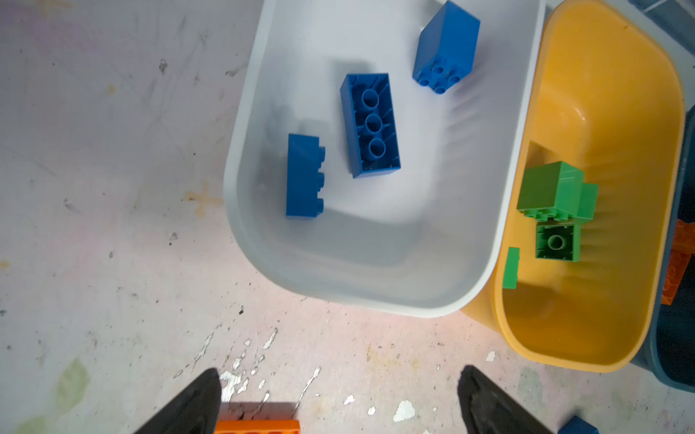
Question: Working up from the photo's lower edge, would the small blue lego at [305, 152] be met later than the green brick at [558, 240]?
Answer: yes

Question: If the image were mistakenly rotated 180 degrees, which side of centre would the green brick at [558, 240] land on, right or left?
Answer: left

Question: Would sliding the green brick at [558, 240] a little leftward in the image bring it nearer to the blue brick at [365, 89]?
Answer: yes

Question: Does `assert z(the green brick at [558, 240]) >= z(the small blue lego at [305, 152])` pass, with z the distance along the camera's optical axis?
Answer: yes

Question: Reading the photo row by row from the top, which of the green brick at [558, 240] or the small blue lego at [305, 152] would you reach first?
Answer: the small blue lego

